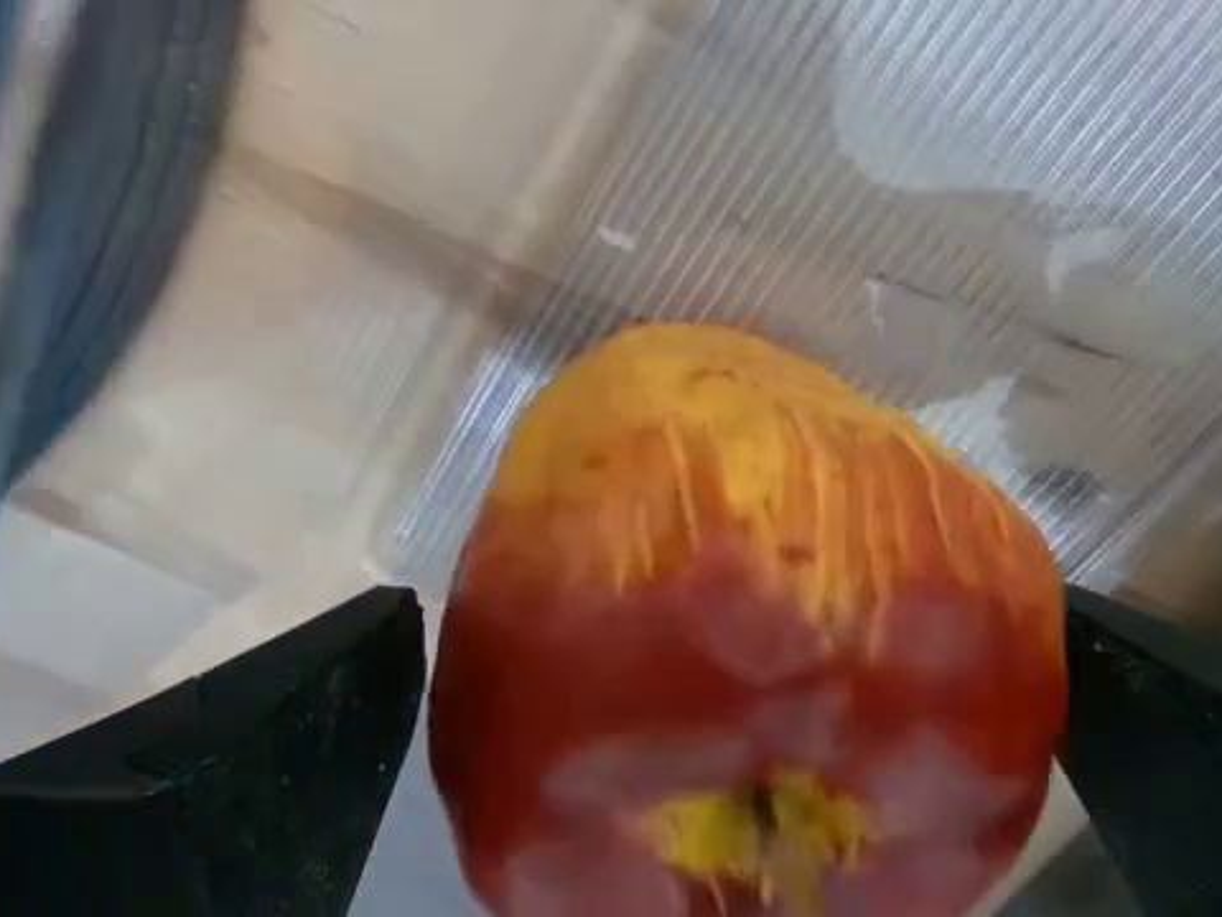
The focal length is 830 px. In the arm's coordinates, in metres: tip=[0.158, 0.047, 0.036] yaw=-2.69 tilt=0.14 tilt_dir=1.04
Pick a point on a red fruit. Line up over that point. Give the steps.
Red fruit: at (737, 587)
Where the gripper would land: (733, 602)
Error right in the picture ≈ 0.000 m
Error up in the picture ≈ 0.021 m
Picture right, in the arm's axes = (cos(yaw), sin(yaw)) = (cos(-2.69), sin(-2.69)) = (-0.900, -0.436)
Picture up, in the arm's axes = (-sin(yaw), cos(yaw)) = (0.436, -0.900)
Move = error right × picture right + error up × picture up = 0.000 × (-0.900, -0.436) + 0.021 × (0.436, -0.900) = (0.009, -0.019) m
Target = tip + move = (0.158, 0.047) + (0.009, -0.019) = (0.167, 0.028) m
Length of the move = √(0.009² + (-0.019)²) = 0.021 m
Lined up to begin with (within 0.02 m)? 0.021 ≥ 0.02, so no
